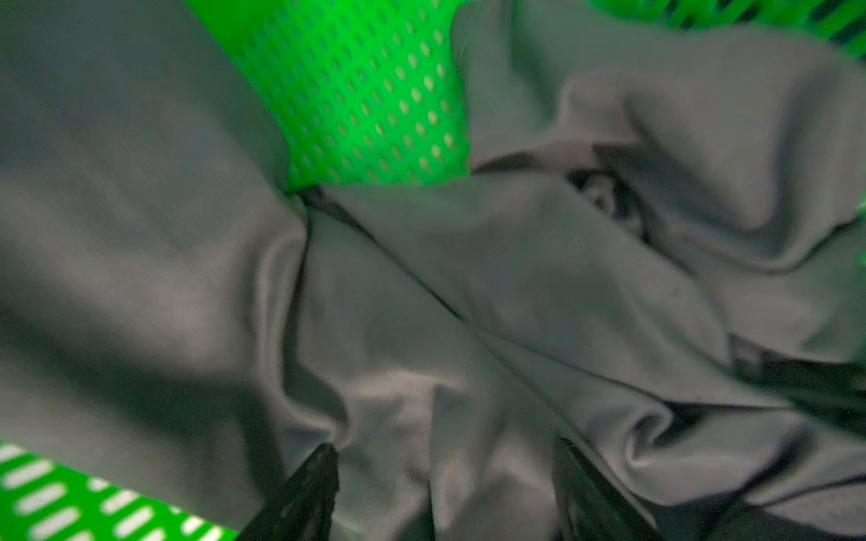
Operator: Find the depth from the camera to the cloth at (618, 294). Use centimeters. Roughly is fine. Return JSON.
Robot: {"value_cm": 9}
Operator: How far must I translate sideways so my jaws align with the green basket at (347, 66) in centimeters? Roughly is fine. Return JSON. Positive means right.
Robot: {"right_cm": -4}
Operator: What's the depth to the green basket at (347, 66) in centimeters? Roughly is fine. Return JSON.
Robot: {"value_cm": 13}
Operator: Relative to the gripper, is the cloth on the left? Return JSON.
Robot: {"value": false}
